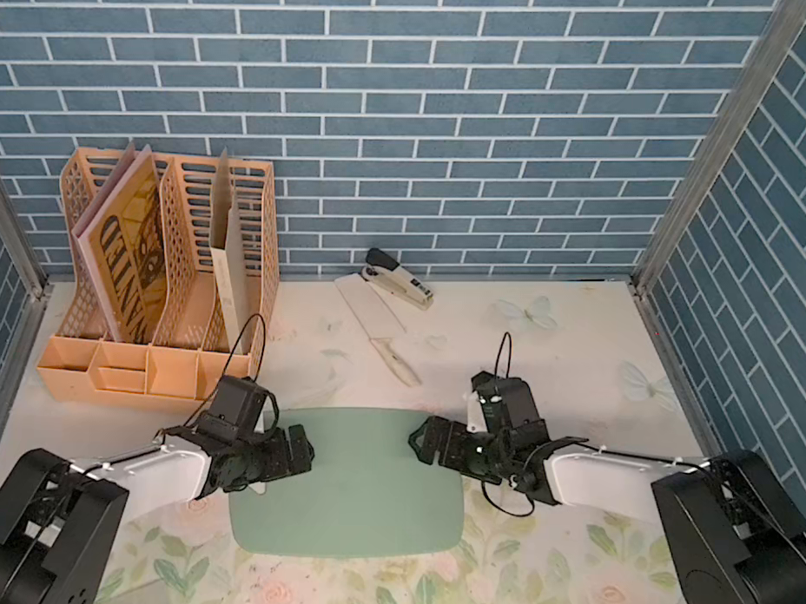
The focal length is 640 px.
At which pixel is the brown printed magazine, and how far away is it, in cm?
(121, 237), 95.3 cm
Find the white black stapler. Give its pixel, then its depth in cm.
(379, 269), 121.1 cm
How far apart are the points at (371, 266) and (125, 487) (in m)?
0.790
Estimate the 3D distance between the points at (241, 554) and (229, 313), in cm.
34.0
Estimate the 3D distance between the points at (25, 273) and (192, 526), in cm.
62.4
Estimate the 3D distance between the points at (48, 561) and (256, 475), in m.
0.393
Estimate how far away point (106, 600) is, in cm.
85.2
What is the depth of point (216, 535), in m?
0.909
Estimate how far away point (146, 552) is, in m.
0.894
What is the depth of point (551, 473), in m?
0.686
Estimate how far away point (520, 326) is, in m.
1.173
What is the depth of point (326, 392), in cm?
107.1
